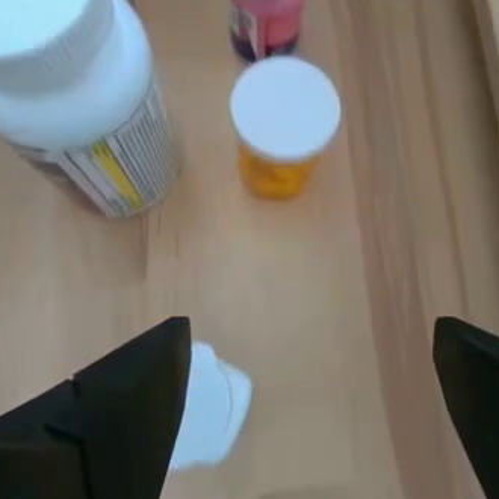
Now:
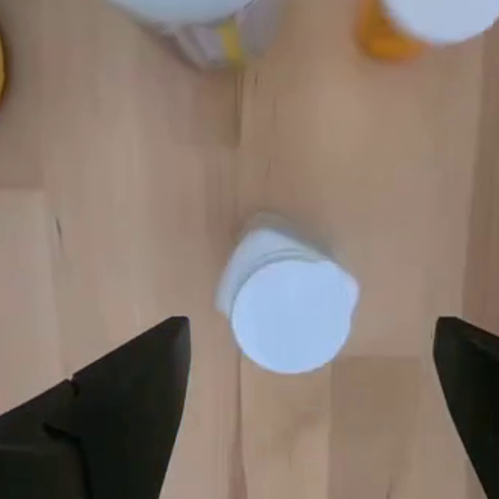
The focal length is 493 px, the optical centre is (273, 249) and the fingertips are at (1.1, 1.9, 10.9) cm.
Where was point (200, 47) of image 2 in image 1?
[92, 183]
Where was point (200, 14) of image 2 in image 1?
[71, 136]
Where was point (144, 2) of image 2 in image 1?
[21, 127]
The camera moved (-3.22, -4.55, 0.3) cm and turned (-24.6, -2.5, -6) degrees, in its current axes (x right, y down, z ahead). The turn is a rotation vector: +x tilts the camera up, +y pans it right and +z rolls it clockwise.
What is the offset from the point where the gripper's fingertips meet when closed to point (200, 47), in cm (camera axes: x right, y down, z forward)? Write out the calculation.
Same point in image 1: (92, 183)
Lens distortion: small
Corrected for the turn = (92, 183) rotated by (24.6, 2.5, 6) degrees = (108, -81)
Disparity in y = -81 − 47 = -128 px
Pixels from centre = -81 − 249 = -330 px
Depth = (focal length × move down − pixels from centre × move ahead) ÷ disparity = (493 × (-4.55) − (-330) × 0.3) ÷ (-128) = (-2243.15 − (-99)) ÷ (-128) = -2144.15 ÷ (-128) = 16.8 cm
Right of the camera = (x − centre x) × depth ÷ focal length = (200 − 273) × 16.8 ÷ 493 = -2.5 cm
Down from the camera = (y − centre y) × depth ÷ focal length = (47 − 249) × 16.8 ÷ 493 = -6.9 cm
From the fingertips = (right, down, depth) − fingertips = (-2.5, -6.9, 16.8) − (1.1, 1.9, 10.9) = (-3.6, -8.8, 5.9) cm
Is that point where the fingertips would close? no
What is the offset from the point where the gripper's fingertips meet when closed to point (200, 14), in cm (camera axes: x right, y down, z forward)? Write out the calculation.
Same point in image 1: (71, 136)
Lens distortion: small
Corrected for the turn = (71, 136) rotated by (24.6, 2.5, 6) degrees = (80, -151)
Disparity in y = -151 − 14 = -165 px
Pixels from centre = -151 − 249 = -400 px
Depth = (focal length × move down − pixels from centre × move ahead) ÷ disparity = (493 × (-4.55) − (-400) × 0.3) ÷ (-165) = (-2243.15 − (-120)) ÷ (-165) = -2123.15 ÷ (-165) = 12.9 cm
Right of the camera = (x − centre x) × depth ÷ focal length = (200 − 273) × 12.9 ÷ 493 = -1.9 cm
Down from the camera = (y − centre y) × depth ÷ focal length = (14 − 249) × 12.9 ÷ 493 = -6.1 cm
From the fingertips = (right, down, depth) − fingertips = (-1.9, -6.1, 12.9) − (1.1, 1.9, 10.9) = (-3.0, -8.0, 2.0) cm
Is that point where the fingertips would close? no
